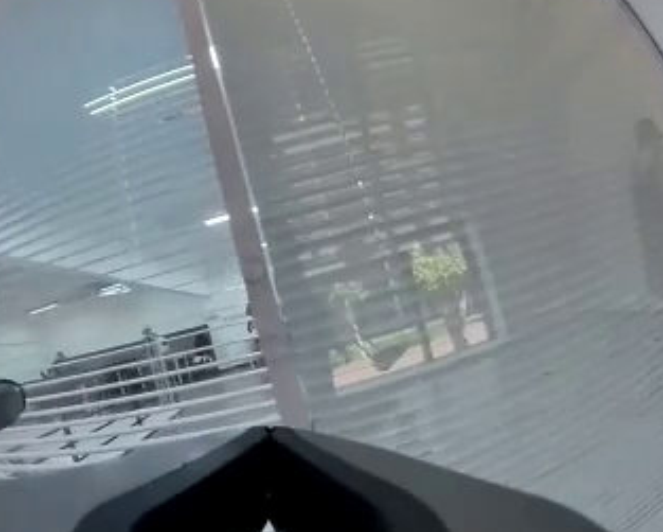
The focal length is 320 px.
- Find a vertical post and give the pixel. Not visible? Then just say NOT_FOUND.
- (221, 149)
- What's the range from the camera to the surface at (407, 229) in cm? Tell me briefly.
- Maybe 37.8 cm.
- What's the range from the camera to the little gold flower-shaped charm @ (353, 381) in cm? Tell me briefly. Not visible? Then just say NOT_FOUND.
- NOT_FOUND
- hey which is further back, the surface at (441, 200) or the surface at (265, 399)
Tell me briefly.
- The surface at (441, 200) is farther.
